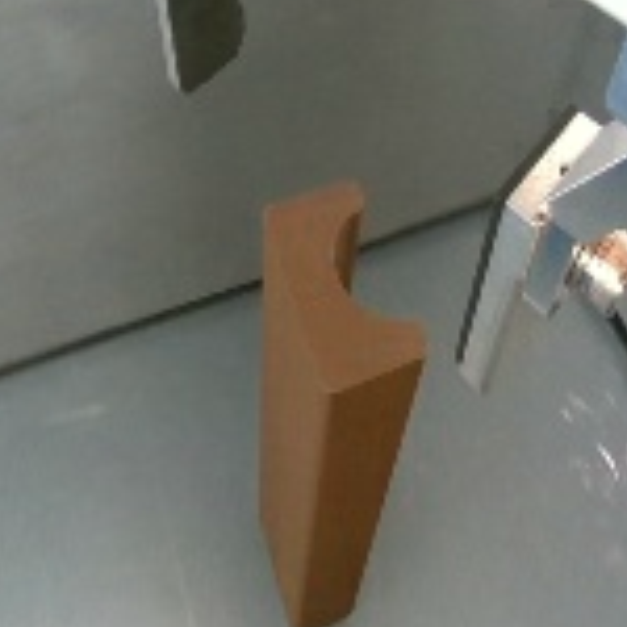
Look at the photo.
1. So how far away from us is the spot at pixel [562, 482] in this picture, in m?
~0.316 metres
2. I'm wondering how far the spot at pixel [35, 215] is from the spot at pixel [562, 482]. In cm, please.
~27.0 centimetres
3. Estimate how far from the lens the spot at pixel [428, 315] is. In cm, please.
~35.5 centimetres
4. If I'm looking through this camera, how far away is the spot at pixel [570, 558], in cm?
~29.9 centimetres
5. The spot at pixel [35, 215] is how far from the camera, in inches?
~12.1 inches
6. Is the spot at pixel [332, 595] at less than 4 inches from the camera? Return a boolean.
False
